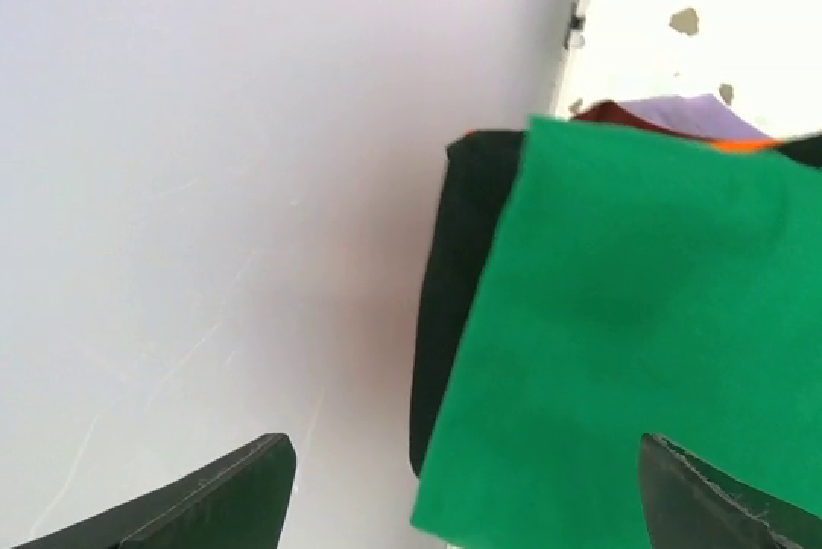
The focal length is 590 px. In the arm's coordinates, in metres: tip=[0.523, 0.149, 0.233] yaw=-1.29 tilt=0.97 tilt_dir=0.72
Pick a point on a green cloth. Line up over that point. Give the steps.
Green cloth: at (761, 310)
Going straight down, the gripper lands at: (598, 411)
Offset right in the picture ≈ 0.056 m
Offset up in the picture ≈ 0.039 m
Picture right, in the arm's axes = (cos(yaw), sin(yaw)) = (cos(-1.29), sin(-1.29)) = (0.277, -0.961)
Picture up, in the arm's axes = (-sin(yaw), cos(yaw)) = (0.961, 0.277)
Move = offset right · picture right + offset up · picture up = 0.056 · (0.277, -0.961) + 0.039 · (0.961, 0.277) = (0.053, -0.043) m
New position = tip + move = (0.523, 0.149) + (0.053, -0.043) = (0.576, 0.106) m
Distance to move = √(0.053² + (-0.043)²) = 0.068 m
Lined up already (within 0.02 m)? 0.068 ≥ 0.02, so no
